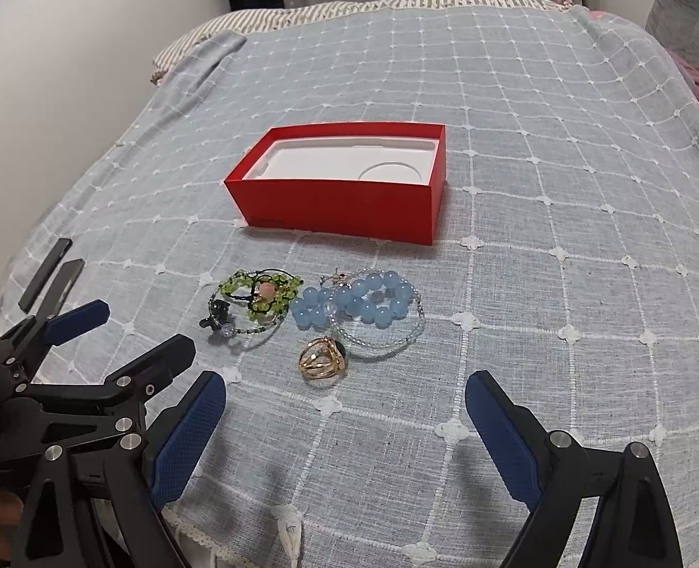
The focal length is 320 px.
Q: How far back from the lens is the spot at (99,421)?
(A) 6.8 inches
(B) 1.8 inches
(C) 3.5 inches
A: C
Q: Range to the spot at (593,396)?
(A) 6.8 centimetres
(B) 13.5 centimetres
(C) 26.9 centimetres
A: B
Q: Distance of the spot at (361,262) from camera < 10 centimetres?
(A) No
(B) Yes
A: A
